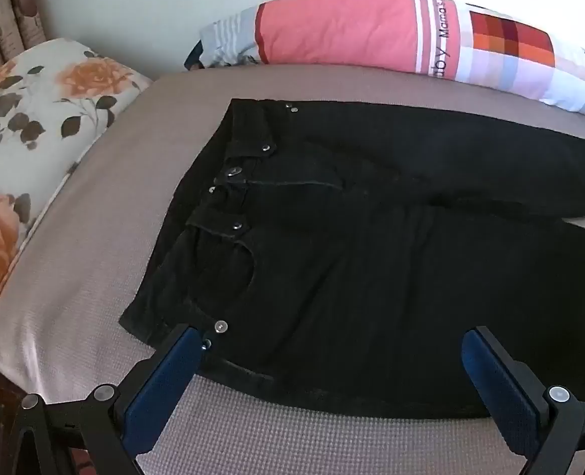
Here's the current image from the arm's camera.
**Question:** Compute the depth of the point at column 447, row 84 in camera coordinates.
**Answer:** 45.3 centimetres or so.

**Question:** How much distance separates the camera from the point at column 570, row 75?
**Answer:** The point at column 570, row 75 sits about 33.0 centimetres away.

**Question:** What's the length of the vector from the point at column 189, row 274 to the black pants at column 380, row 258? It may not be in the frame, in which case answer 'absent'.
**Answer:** Roughly 16.3 centimetres in a straight line.

